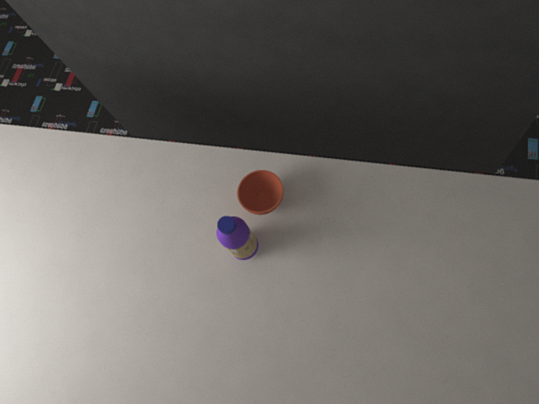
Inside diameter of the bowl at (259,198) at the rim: 0.085 m
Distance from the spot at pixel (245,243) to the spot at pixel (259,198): 0.143 m
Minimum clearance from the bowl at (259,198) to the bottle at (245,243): 0.029 m
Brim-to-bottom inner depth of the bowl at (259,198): 0.047 m
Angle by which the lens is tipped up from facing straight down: 23 deg
